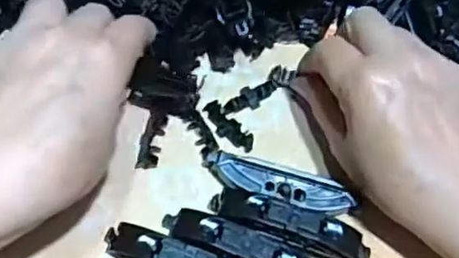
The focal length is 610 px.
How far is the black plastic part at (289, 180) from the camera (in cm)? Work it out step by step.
Edges: (204, 162), (356, 205)
Real size ≈ 8.2 cm
Size in the image = √((356 − 204)² + (205 − 162)²) = 158 px
Distance = focal length × real size / size in the image = 610 × 8.2 / 158 = 31.7 cm
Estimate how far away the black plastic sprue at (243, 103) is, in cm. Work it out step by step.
Edges: (285, 67), (234, 146)
Real size ≈ 5.4 cm
Size in the image = √((285 − 234)² + (146 − 67)²) = 94 px
Distance = focal length × real size / size in the image = 610 × 5.4 / 94 = 35.0 cm
